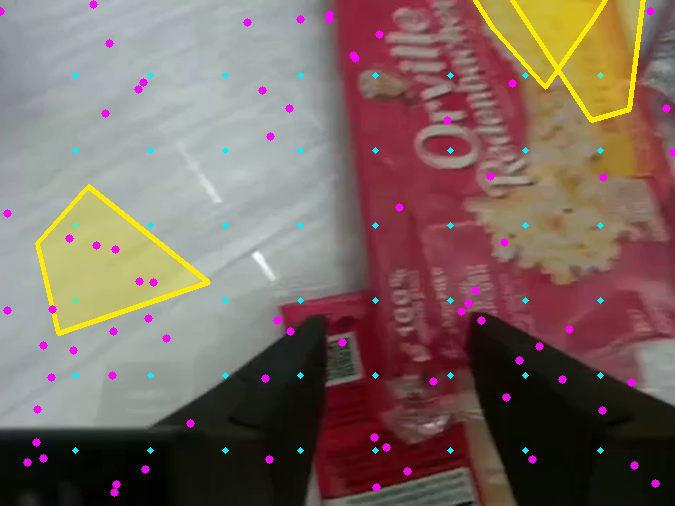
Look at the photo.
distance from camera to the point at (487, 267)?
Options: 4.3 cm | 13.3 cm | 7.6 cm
13.3 cm
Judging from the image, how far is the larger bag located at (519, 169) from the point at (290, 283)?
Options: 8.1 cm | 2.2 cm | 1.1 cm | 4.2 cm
8.1 cm
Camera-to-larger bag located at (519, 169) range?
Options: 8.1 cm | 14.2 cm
14.2 cm
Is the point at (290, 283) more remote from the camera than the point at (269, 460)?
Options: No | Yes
Yes
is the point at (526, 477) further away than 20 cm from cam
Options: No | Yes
No
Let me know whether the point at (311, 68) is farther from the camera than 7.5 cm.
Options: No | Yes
Yes
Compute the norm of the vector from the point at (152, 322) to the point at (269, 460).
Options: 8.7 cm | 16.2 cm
8.7 cm
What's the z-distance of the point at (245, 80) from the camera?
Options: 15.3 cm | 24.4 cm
15.3 cm
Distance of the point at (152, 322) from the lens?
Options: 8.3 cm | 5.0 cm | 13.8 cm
13.8 cm
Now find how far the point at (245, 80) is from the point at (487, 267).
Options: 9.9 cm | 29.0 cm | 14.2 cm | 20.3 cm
9.9 cm
